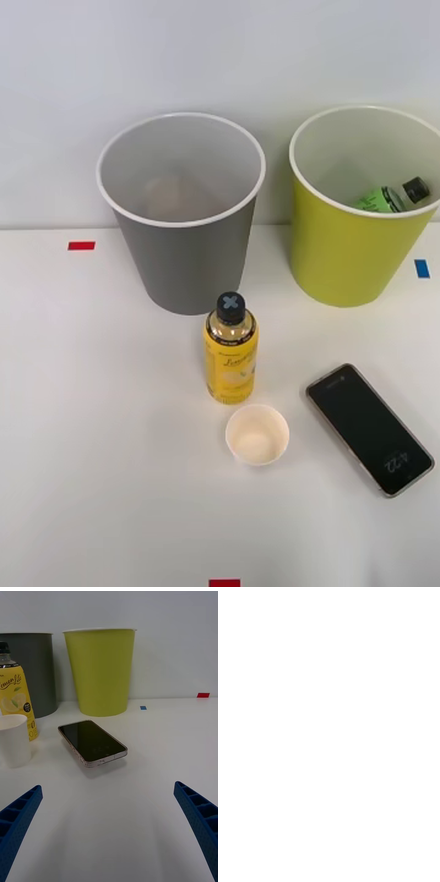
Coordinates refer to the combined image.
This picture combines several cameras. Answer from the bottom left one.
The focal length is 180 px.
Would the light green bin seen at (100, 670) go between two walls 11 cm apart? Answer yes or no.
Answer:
no
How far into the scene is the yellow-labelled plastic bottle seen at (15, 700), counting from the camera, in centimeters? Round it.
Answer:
36 cm
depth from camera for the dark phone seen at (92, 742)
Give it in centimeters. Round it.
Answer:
33 cm
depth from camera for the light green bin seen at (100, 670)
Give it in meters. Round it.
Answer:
0.47 m
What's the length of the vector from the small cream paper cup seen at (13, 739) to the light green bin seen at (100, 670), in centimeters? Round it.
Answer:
29 cm
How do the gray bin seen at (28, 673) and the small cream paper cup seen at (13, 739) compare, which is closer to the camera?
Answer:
the small cream paper cup
